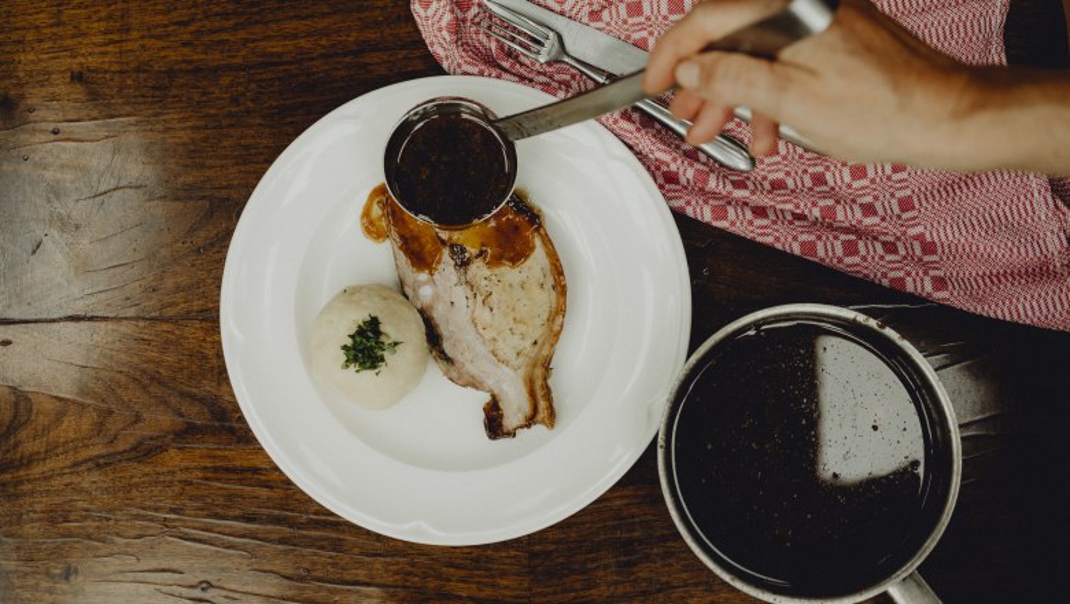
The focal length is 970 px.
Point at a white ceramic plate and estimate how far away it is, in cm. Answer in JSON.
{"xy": [442, 419], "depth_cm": 62.6}
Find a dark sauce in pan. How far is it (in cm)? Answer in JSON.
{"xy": [801, 460], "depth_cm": 52.9}
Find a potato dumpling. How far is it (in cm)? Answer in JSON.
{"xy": [369, 346], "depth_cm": 58.1}
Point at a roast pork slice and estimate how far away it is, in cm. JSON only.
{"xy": [491, 310], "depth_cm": 60.9}
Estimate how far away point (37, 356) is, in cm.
64.4
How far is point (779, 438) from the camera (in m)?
0.528
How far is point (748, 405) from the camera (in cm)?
53.0
